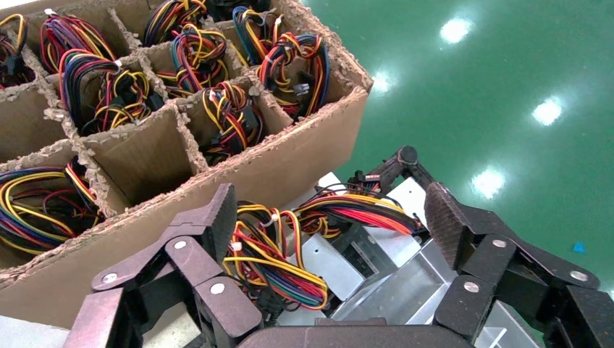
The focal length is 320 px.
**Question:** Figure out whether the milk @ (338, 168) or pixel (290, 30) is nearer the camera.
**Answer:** no milk visible

**Question:** Locate any box and estimate the distance from the camera (mm).
**Answer:** (323, 257), 323 millimetres

